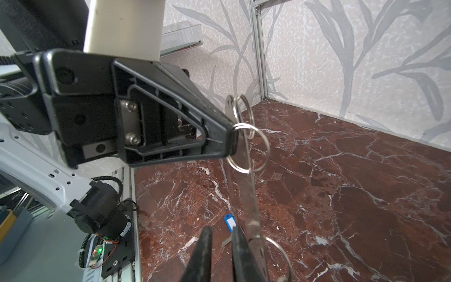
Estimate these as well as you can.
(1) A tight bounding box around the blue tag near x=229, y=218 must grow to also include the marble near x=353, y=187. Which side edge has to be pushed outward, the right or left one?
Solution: right
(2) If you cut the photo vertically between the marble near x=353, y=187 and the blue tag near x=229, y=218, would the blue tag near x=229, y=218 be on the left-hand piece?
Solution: yes
